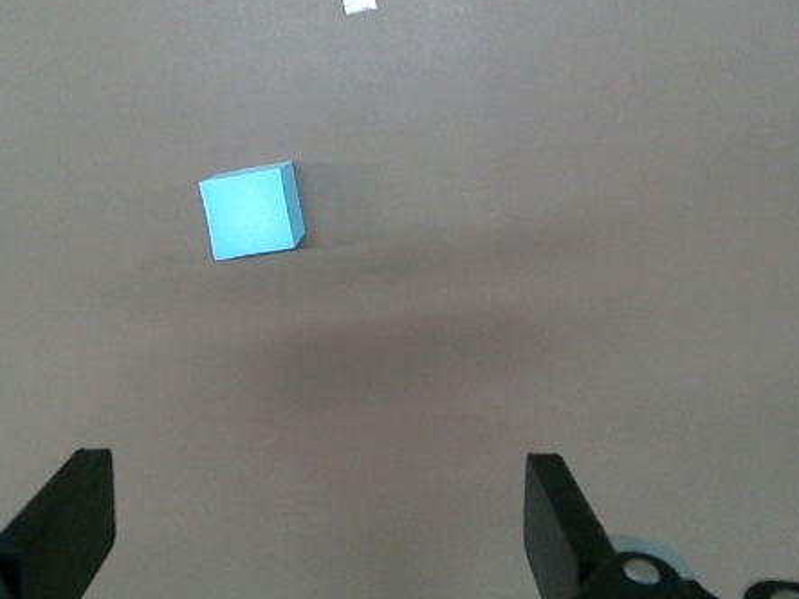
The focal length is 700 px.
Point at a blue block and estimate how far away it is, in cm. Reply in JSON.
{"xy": [255, 217], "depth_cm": 50.5}
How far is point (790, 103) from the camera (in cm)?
54.5
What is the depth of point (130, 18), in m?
0.55
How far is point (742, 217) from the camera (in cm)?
56.0
